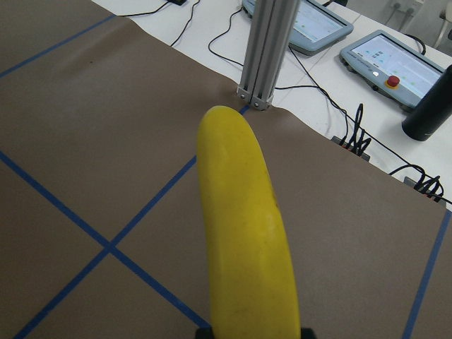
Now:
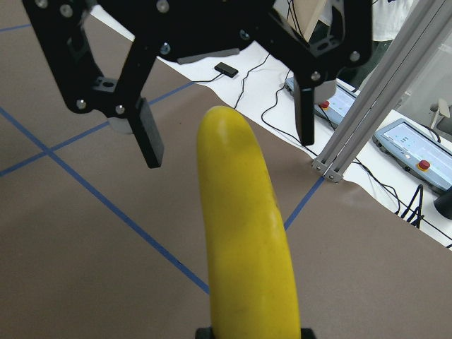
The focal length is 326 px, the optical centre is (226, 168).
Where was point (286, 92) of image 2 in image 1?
[243, 15]
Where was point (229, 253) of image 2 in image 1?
moved
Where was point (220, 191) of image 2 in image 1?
moved
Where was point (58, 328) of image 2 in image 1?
out of view
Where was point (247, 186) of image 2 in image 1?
moved
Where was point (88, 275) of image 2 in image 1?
out of view
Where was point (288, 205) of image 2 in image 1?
hidden
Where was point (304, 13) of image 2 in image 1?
out of view
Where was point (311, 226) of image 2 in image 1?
hidden
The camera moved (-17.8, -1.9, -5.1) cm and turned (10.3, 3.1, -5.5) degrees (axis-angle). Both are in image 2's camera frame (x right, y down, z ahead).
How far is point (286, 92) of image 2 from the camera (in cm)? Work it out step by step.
In image 1: (243, 15)
Lens distortion: small
Corrected for the turn = (243, 15) rotated by (-10.3, -3.1, 5.5) degrees = (236, 83)
Shift in x = 236 − 286 = -50 px
Pixels from centre = 236 − 226 = 10 px
Depth = (focal length × move right − pixels from centre × move ahead) ÷ shift = (326 × (-17.8) − 10 × (-5.1)) ÷ (-50) = (-5802.8 − (-51)) ÷ (-50) = -5751.8 ÷ (-50) = 115.0 cm
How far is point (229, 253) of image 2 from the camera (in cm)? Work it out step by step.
In image 1: it moved, so can't triangulate
Depth by eye ≈ 13.6 cm
